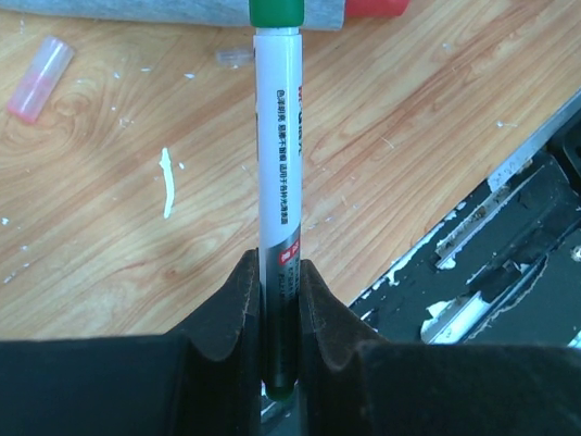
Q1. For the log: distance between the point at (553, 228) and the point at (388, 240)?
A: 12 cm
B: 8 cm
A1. A

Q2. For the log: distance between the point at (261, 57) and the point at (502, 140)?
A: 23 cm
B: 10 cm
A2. A

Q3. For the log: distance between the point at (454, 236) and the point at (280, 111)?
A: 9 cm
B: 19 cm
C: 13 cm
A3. B

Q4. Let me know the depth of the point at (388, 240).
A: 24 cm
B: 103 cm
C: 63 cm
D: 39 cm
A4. A

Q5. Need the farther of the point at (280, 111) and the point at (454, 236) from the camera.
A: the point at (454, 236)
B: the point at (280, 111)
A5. A

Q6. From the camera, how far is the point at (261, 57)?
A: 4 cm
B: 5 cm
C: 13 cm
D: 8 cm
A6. D

